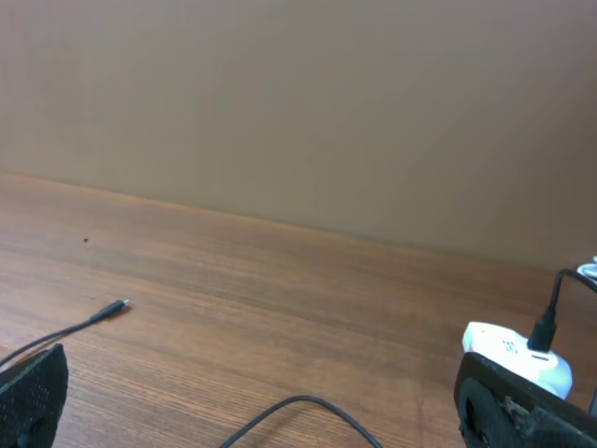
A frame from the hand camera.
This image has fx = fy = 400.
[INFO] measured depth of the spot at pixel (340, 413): 32 centimeters
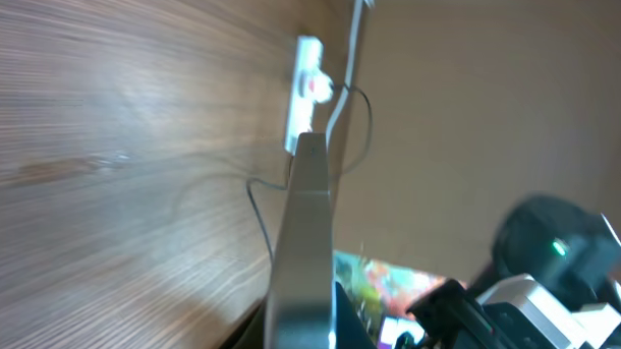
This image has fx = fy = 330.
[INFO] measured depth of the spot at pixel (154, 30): 30 centimeters
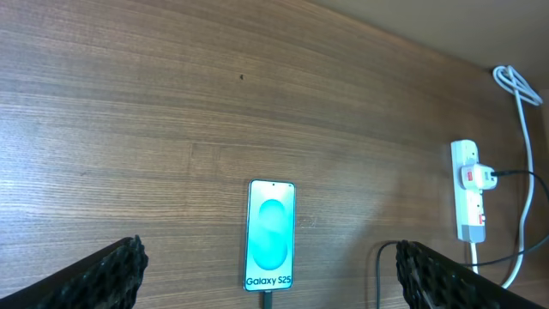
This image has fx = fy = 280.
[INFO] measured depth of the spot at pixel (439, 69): 61 centimeters
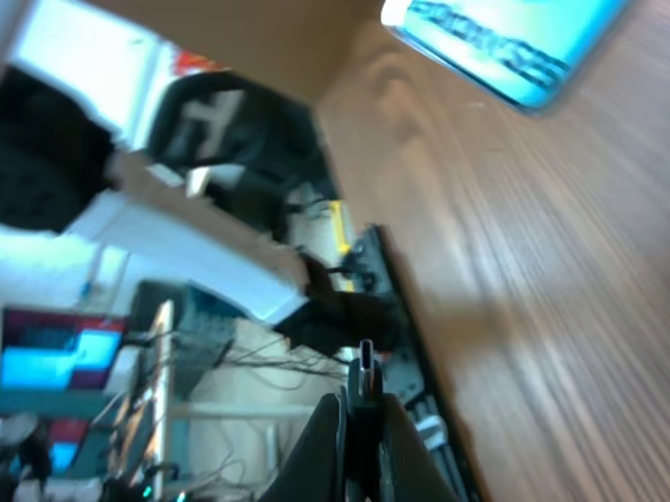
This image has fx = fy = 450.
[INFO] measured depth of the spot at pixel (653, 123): 32 centimeters
